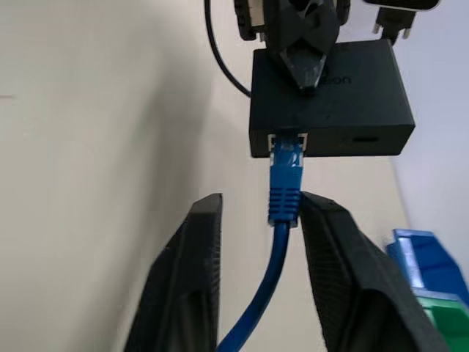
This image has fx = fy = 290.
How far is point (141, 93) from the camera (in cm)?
24.1
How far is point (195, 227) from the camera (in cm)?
7.4
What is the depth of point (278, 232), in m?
0.095
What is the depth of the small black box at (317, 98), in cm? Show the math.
Real size ≈ 6.1 cm
Edge pixels: (251, 100), (406, 97)
Apparent size = √((406 - 251)² + (100 - 97)²) = 155 px
Distance = focal length · real size / apparent size = 290 · 6.1 / 155 = 11.4 cm
